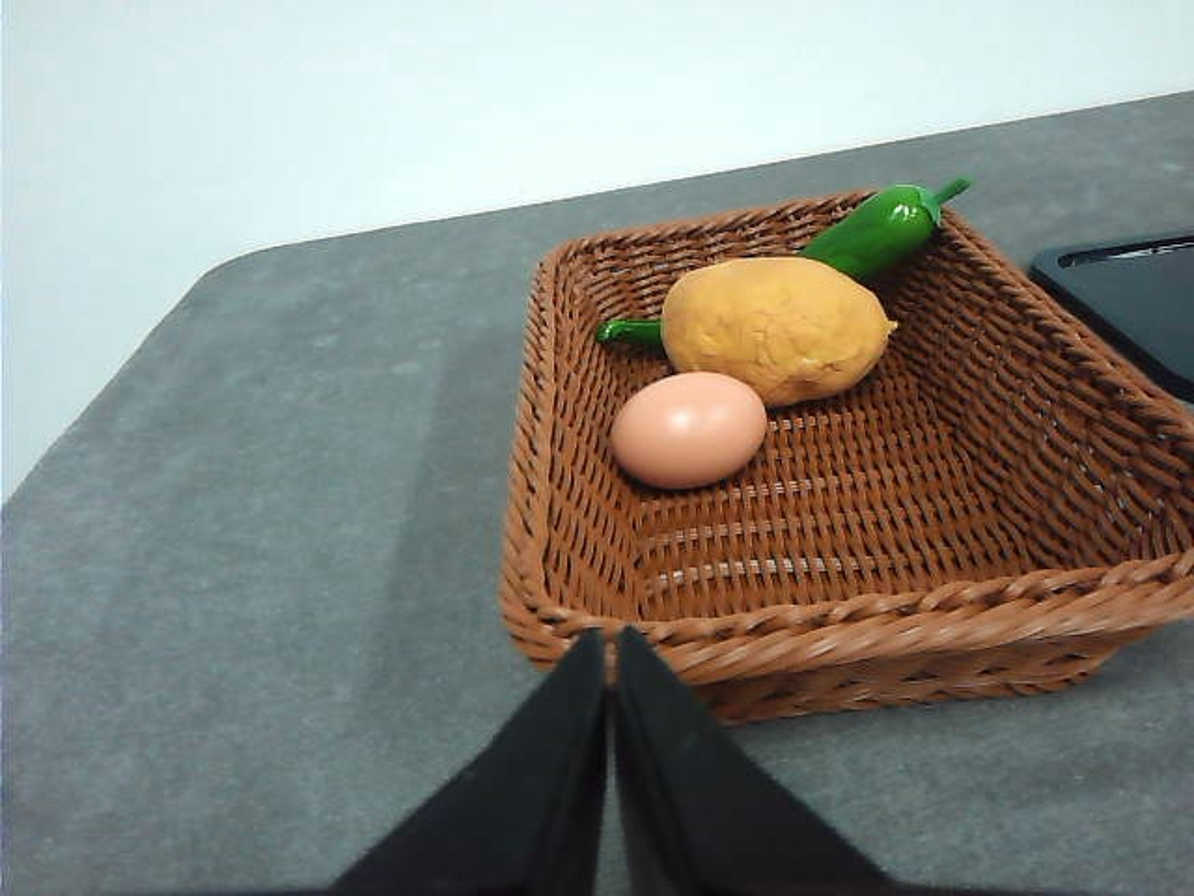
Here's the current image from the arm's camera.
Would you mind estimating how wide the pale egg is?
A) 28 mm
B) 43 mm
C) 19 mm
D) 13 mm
B) 43 mm
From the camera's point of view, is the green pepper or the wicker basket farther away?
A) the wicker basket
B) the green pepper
B) the green pepper
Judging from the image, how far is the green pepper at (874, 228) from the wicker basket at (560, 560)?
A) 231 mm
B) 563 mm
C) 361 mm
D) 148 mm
A) 231 mm
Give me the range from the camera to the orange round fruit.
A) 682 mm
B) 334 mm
B) 334 mm
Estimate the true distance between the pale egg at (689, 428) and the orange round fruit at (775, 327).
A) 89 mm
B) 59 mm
B) 59 mm
